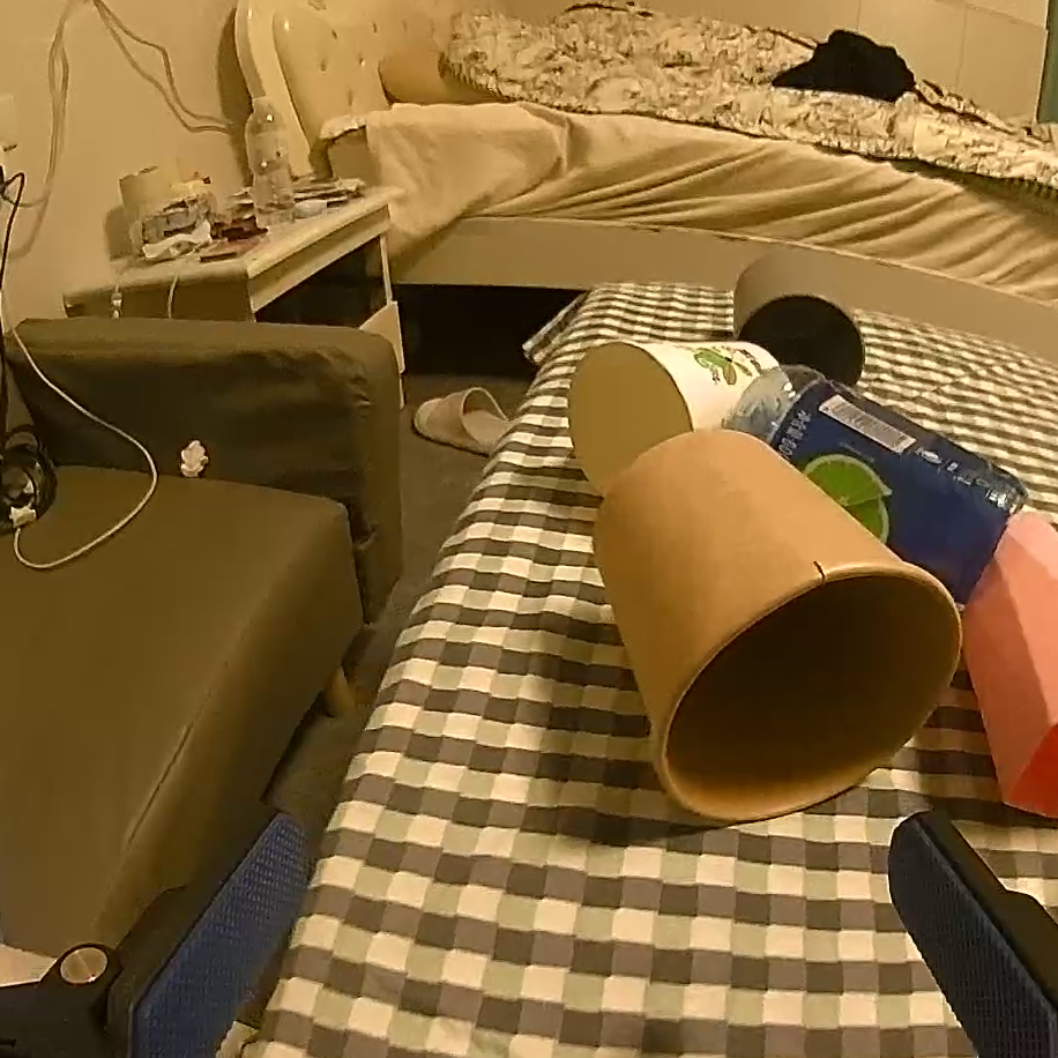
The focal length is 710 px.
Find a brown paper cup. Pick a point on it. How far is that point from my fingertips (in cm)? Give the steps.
Where the fingertips would meet: pixel (594, 798), depth ≈ 13.1 cm
Brown paper cup: pixel (791, 653), depth ≈ 22.6 cm
Forward = object depth - fingertip depth = 22.6 - 13.1 = 9.5 cm
Right of the fingertips ≈ 6.4 cm
Down from the fingertips ≈ -2.2 cm
Total distance = √(forward² + right² + down²) = √(9.5² + 6.4² + (-2.2)²) = 11.7 cm
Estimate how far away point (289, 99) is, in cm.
102.7
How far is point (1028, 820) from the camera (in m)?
0.194
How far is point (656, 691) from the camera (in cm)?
16.2
